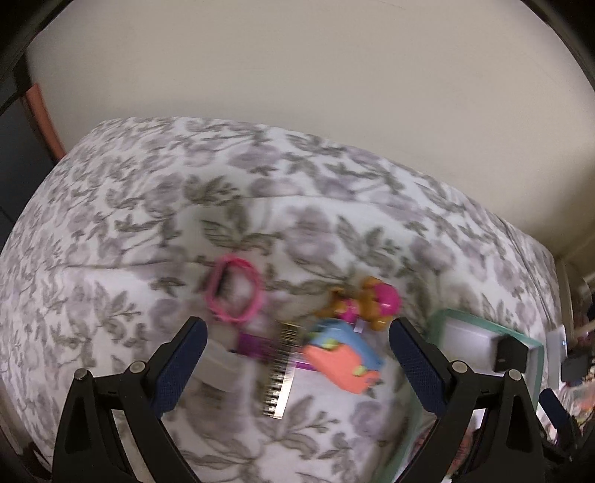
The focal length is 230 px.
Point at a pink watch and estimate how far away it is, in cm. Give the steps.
Position in the image: (228, 260)
Endpoints: (208, 280), (262, 302)
Span in pixels = √((262 - 208)² + (302 - 280)²) = 58 px
Actual span ≈ 5.3 cm
Distance from the camera = focal length · actual span / span in pixels = 230 · 5.3 / 58 = 21.0 cm
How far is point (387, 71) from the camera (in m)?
0.226
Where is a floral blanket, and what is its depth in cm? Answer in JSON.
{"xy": [108, 257], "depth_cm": 21.7}
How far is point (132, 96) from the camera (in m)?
0.360
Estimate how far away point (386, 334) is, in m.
0.200
